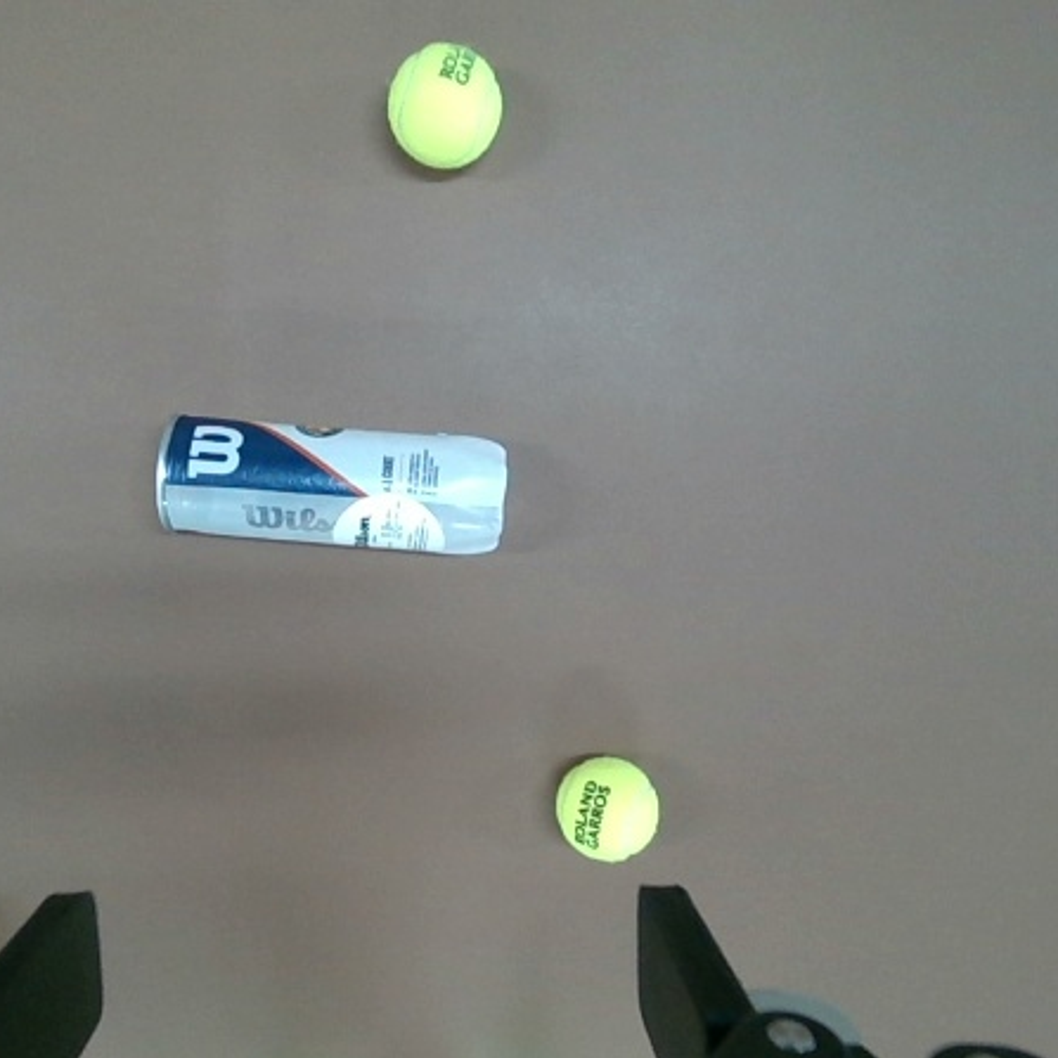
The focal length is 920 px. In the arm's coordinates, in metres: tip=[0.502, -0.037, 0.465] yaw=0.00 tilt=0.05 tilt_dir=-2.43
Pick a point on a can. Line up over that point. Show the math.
Can: pixel (332, 491)
Where the gripper would land: (433, 556)
Offset right in the image ≈ -0.059 m
Offset up in the image ≈ 0.049 m
Image right, in the arm's axes = (cos(yaw), sin(yaw)) = (cos(0.00), sin(0.00)) = (1.000, 0.000)
Image up, in the arm's axes = (-sin(yaw), cos(yaw)) = (0.000, 1.000)
Move = offset right * image right + offset up * image up = -0.059 * (1.000, 0.000) + 0.049 * (0.000, 1.000) = (-0.059, 0.049) m
New position = tip + move = (0.502, -0.037) + (-0.059, 0.049) = (0.443, 0.012) m
Length of the move = sqrt((-0.059)^2 + 0.049^2) = 0.077 m
Lined up to begin with (within 0.02 m)? 0.077 >= 0.02, so no
